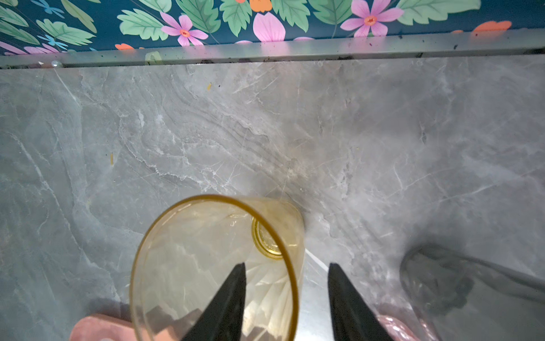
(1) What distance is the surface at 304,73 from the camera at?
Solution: 23.7 centimeters.
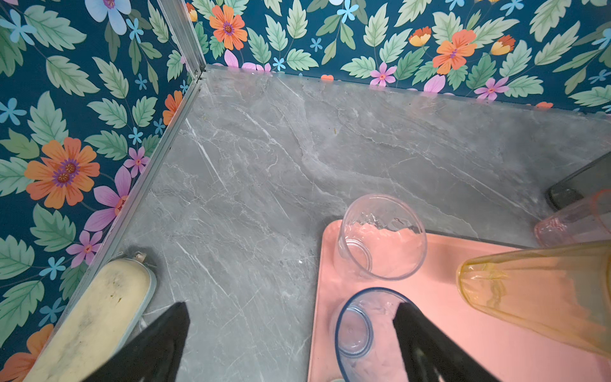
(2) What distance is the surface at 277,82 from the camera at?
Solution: 52.1 centimeters.
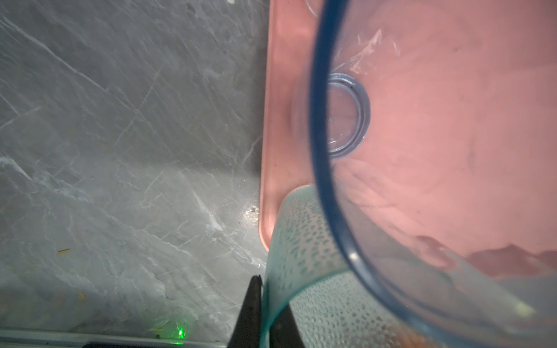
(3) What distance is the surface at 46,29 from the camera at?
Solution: 14.8 centimeters.
